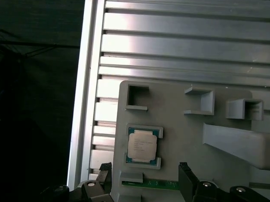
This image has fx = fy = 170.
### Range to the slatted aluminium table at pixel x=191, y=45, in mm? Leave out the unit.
293

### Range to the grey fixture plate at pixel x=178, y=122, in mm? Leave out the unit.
277

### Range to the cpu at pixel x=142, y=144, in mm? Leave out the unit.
261

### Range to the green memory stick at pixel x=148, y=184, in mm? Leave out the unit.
254

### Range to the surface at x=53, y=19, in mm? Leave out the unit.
1215

